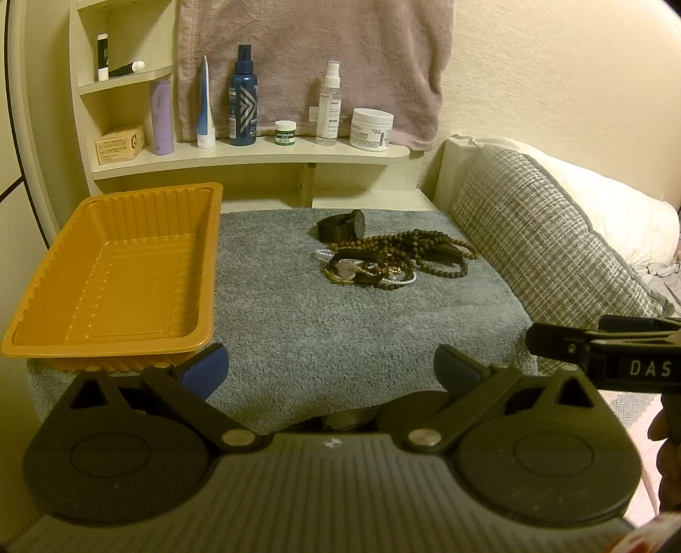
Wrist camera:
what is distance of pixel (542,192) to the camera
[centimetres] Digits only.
37.1

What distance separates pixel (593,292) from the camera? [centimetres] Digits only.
29.5

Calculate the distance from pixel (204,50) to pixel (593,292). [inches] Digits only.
24.2

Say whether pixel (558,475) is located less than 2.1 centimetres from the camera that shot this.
no

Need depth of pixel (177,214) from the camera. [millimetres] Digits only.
384

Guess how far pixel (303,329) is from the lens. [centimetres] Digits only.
30.6

